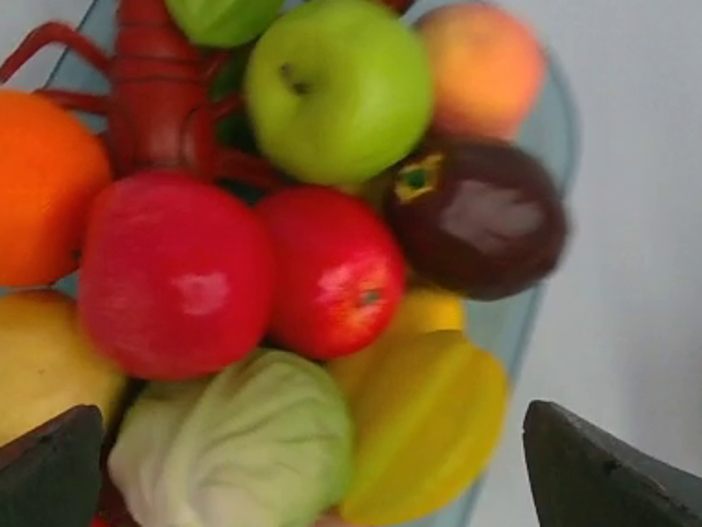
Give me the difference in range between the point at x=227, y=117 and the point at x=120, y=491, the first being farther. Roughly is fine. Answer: Approx. 3 inches
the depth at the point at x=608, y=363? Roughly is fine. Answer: Approx. 17 inches
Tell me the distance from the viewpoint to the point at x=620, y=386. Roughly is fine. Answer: Approx. 17 inches
